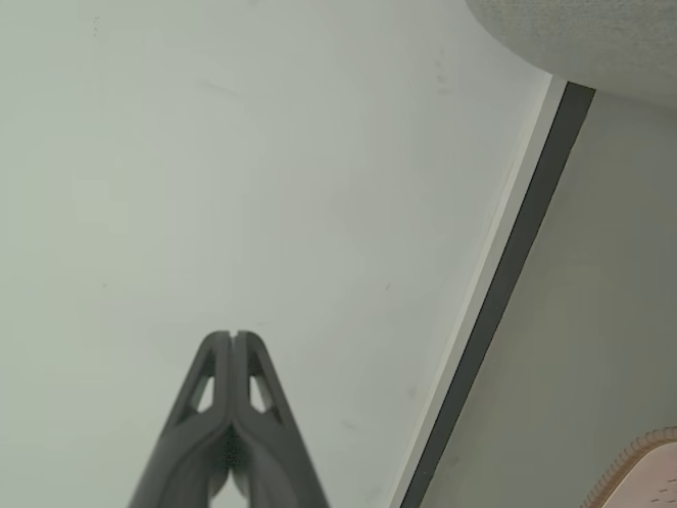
please estimate depth for point [38, 88]
[centimeters]
54 centimeters.

Let me know whether point [284, 163] is farther from the camera than 30 centimeters. (Y/N)
Y.

Estimate the distance that separates point [119, 418] and point [284, 163]. [centimeters]
49 centimeters.

Estimate, in the real 3D scene, the distance from point [541, 308] to point [523, 151]. [centimeters]
22 centimeters.

Work out how far point [523, 151] is from the camera's viewpoint. [centimeters]
72 centimeters.

Estimate depth: point [453, 179]. [centimeters]
71 centimeters.

Point [356, 8] or point [541, 308], which one's closer?
Point [356, 8].

